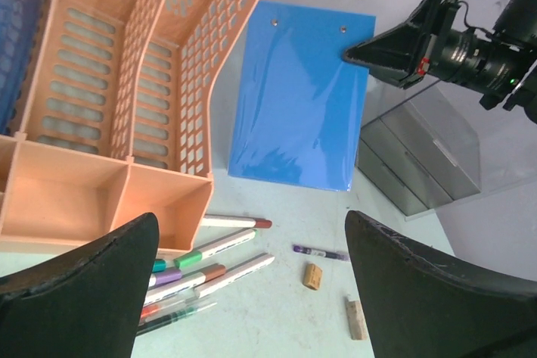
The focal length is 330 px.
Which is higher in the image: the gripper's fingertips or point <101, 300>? The gripper's fingertips are higher in the image.
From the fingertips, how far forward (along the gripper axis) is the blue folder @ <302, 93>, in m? About 0.259 m.
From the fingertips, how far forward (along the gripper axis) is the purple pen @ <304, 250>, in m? About 0.143 m.
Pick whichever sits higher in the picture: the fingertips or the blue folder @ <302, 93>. The blue folder @ <302, 93> is higher in the picture.
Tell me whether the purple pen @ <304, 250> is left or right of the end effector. Confirmed: right.
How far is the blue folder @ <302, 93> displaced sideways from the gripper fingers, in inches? Should be 2.5 in right.
